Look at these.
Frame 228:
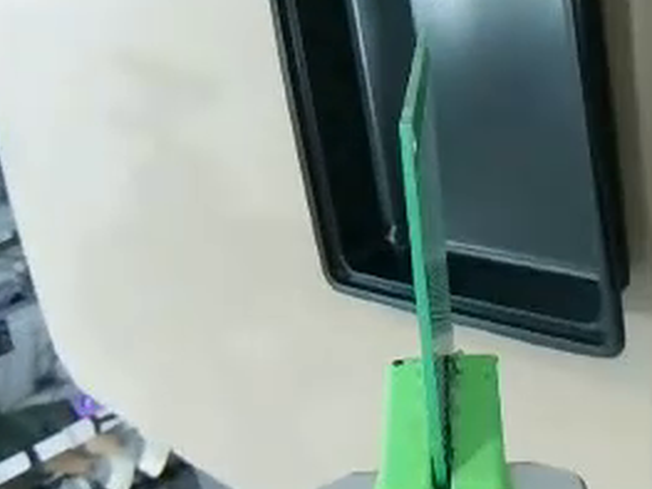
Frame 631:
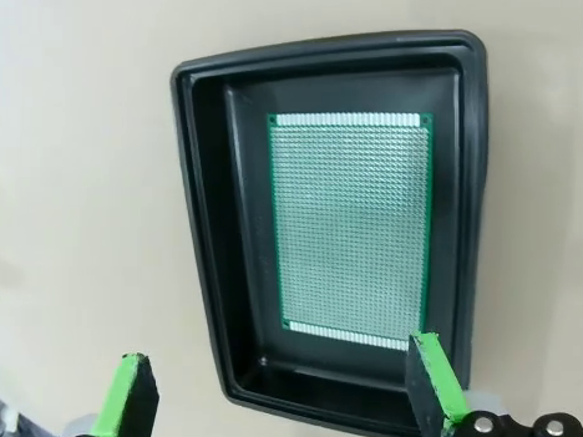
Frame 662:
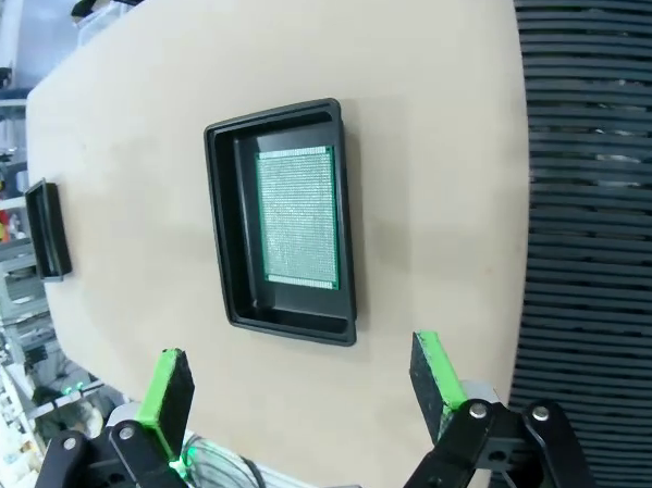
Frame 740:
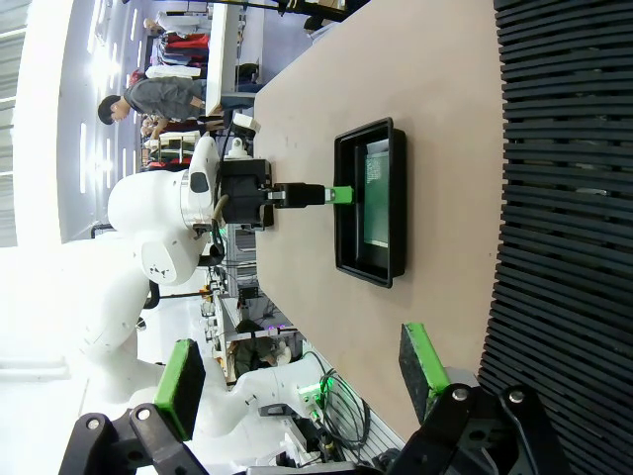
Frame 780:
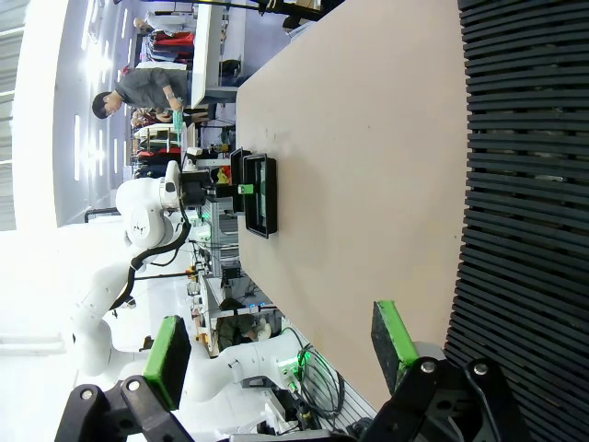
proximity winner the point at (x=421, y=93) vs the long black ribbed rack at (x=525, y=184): the long black ribbed rack at (x=525, y=184)
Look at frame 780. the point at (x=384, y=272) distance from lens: 40.4cm
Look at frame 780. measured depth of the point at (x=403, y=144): 35.3cm
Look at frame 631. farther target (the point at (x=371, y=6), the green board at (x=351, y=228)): the green board at (x=351, y=228)
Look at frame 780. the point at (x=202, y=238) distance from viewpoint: 255.5cm
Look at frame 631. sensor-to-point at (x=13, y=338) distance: 43.6cm
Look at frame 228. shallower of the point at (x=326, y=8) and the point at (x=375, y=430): the point at (x=326, y=8)
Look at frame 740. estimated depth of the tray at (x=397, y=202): 39.7cm
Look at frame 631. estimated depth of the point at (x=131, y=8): 23.8cm
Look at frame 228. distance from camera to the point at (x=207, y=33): 42.5cm
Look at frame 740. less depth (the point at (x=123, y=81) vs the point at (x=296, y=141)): the point at (x=296, y=141)
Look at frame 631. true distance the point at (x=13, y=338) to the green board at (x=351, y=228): 43.2cm
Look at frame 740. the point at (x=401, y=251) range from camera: 40.9cm
